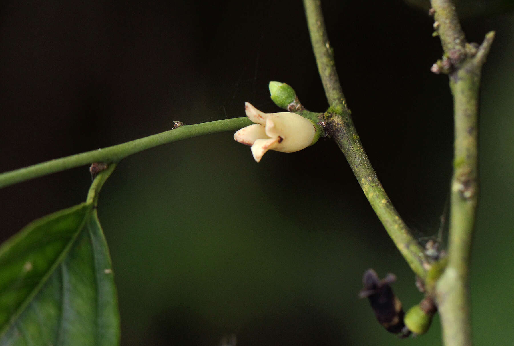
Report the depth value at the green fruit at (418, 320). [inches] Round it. 3 inches.
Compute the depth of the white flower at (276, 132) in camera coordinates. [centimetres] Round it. 10 centimetres.
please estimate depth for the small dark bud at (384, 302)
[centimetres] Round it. 9 centimetres.
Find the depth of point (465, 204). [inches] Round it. 3 inches.
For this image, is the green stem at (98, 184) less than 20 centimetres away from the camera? Yes.
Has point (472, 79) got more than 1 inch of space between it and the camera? Yes.
